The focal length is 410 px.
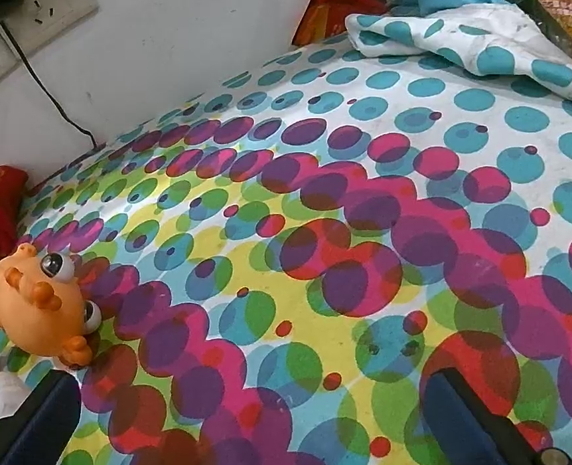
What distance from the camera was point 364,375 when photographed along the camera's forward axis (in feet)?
0.417

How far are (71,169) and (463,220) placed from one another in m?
0.340

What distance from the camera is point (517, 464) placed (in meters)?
0.062

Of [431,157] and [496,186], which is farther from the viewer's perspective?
[431,157]

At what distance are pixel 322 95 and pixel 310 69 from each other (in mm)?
51

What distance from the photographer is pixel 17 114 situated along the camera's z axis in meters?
0.310

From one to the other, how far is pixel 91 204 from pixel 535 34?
33.6 cm

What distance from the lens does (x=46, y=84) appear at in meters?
0.303

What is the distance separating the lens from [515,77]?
8.19 inches

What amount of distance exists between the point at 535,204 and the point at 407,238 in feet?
0.190

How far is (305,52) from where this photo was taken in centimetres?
32.8

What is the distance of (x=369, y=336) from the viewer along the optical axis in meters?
0.137

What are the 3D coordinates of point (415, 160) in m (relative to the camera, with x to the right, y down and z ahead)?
(0.063, -0.035, 0.190)

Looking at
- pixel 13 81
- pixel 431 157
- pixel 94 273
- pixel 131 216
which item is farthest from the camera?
pixel 13 81

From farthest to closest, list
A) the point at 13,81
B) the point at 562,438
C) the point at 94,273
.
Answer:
1. the point at 13,81
2. the point at 94,273
3. the point at 562,438

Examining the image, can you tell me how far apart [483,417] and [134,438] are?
0.415ft

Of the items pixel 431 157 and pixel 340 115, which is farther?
pixel 340 115

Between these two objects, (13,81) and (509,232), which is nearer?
(509,232)

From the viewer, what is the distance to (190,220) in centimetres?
22.2

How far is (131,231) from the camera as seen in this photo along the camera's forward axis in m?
0.237

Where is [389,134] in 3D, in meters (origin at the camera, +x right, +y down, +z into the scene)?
(0.056, -0.053, 0.211)

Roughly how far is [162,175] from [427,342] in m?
0.209

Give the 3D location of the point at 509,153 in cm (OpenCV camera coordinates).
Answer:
(10.6, -3.8, 17.0)
